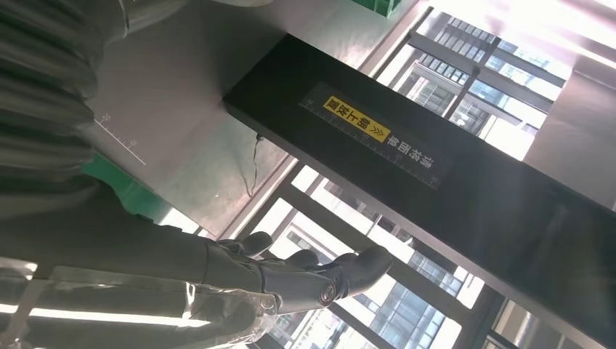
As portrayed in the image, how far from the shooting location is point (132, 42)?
0.860ft

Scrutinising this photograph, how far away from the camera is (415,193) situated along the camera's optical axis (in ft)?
1.166

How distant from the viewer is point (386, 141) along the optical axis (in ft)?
1.243

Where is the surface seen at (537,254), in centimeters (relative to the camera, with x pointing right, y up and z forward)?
(24.5, -8.0, 33.0)

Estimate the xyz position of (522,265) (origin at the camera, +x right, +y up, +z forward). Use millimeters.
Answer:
(227, -92, 326)

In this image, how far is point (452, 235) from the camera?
13.31 inches

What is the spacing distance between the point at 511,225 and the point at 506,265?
45 mm

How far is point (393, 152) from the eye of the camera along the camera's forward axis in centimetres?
37.4

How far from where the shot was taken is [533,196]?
0.350m

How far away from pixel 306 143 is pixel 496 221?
9.11 inches

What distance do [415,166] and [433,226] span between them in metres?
0.072

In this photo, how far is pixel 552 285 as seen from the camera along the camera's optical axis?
319 millimetres

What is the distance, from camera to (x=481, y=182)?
0.357m

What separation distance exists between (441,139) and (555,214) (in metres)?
0.146

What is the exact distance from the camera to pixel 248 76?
1.371ft

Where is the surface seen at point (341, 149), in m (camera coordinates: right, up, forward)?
(0.042, 0.035, 0.378)

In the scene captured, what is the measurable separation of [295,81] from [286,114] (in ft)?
0.168

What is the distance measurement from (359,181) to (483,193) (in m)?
0.140
